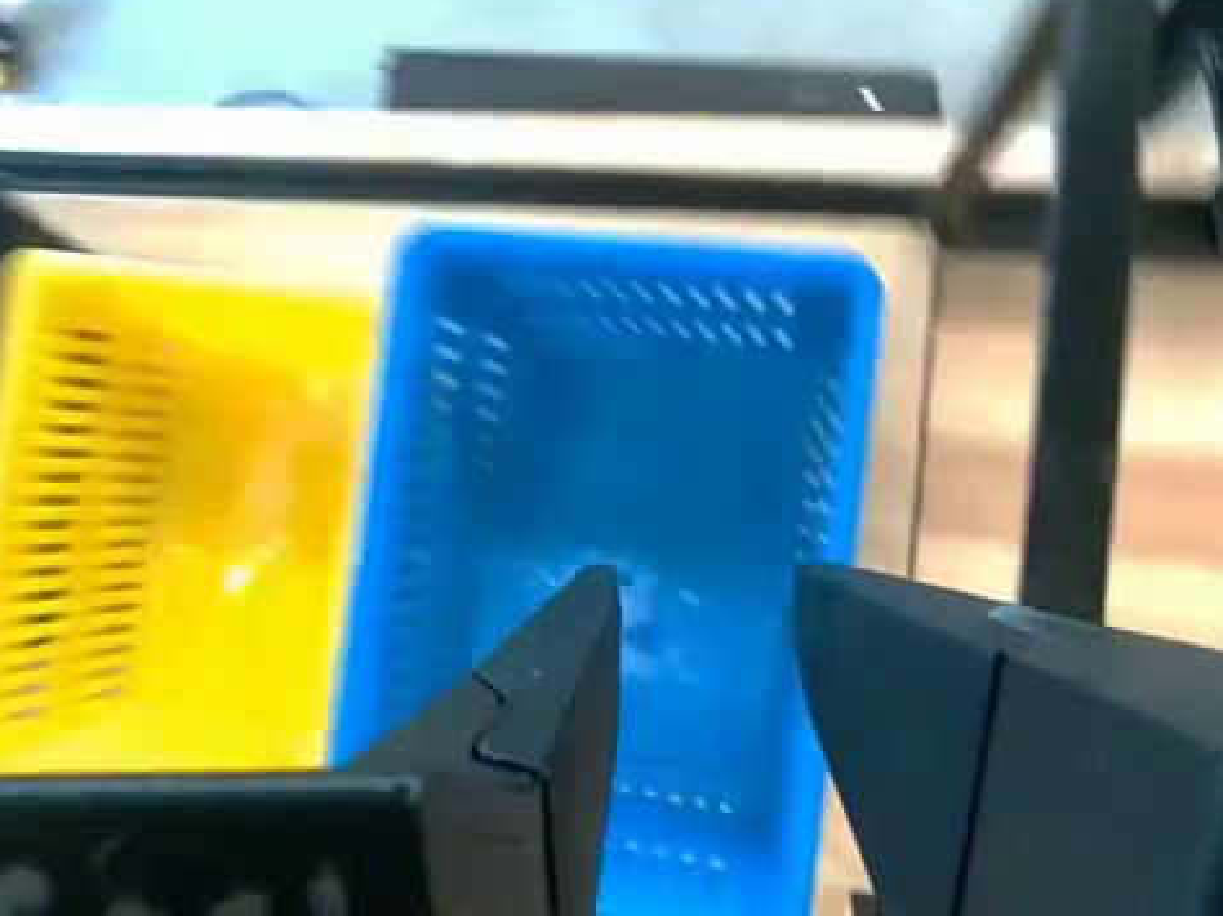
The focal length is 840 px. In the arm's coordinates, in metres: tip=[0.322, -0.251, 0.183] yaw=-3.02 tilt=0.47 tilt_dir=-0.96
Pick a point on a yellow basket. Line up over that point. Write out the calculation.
Yellow basket: pixel (166, 486)
Spot straight below the gripper: (780, 543)
Offset right in the picture ≈ -0.210 m
Offset up in the picture ≈ 0.017 m
Picture right, in the arm's axes = (cos(yaw), sin(yaw)) = (cos(-3.02), sin(-3.02)) = (-0.993, -0.121)
Picture up, in the arm's axes = (-sin(yaw), cos(yaw)) = (0.121, -0.993)
Move = offset right × picture right + offset up × picture up = -0.210 × (-0.993, -0.121) + 0.017 × (0.121, -0.993) = (0.211, 0.009) m
New position = tip + move = (0.322, -0.251) + (0.211, 0.009) = (0.533, -0.242) m
Distance to move = √(0.211² + 0.009²) = 0.211 m
Lined up to begin with (within 0.02 m)? 0.211 ≥ 0.02, so no
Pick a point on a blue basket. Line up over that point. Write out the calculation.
Blue basket: pixel (630, 378)
Spot straight below the gripper: (780, 543)
Offset right in the picture ≈ -0.047 m
Offset up in the picture ≈ 0.052 m
Picture right, in the arm's axes = (cos(yaw), sin(yaw)) = (cos(-3.02), sin(-3.02)) = (-0.993, -0.121)
Picture up, in the arm's axes = (-sin(yaw), cos(yaw)) = (0.121, -0.993)
Move = offset right × picture right + offset up × picture up = -0.047 × (-0.993, -0.121) + 0.052 × (0.121, -0.993) = (0.053, -0.046) m
New position = tip + move = (0.322, -0.251) + (0.053, -0.046) = (0.375, -0.297) m
Distance to move = √(0.053² + (-0.046)²) = 0.070 m
Lined up to begin with (within 0.02 m)? 0.070 ≥ 0.02, so no
